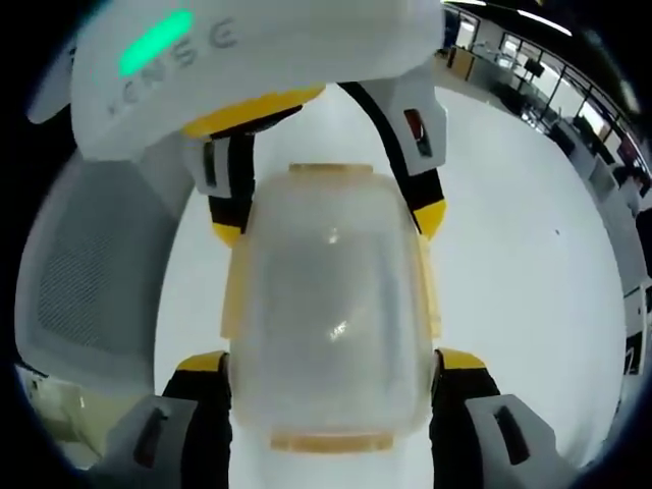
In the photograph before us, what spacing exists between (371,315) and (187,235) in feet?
0.696

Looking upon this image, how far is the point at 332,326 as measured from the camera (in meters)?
0.147

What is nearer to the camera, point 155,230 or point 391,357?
point 391,357

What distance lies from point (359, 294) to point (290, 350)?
0.211ft

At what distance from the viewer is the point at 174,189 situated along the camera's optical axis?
23.2cm

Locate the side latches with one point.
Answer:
[234, 295]

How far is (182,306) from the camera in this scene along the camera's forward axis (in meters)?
0.175

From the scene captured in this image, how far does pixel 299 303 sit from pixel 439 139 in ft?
0.445

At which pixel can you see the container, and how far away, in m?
(331, 306), 0.153 m

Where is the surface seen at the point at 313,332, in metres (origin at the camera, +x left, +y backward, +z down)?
(0.012, -0.145, 0.057)

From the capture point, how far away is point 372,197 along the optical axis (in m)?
0.188

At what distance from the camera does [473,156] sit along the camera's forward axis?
10.93 inches

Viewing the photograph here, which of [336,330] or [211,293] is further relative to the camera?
[211,293]

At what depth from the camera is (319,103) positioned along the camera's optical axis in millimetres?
331

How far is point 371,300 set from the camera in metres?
0.155

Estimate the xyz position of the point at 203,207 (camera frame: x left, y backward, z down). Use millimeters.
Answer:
(154, -226, -54)

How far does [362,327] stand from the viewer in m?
0.147

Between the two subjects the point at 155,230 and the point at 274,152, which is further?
the point at 274,152

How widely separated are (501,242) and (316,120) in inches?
12.73
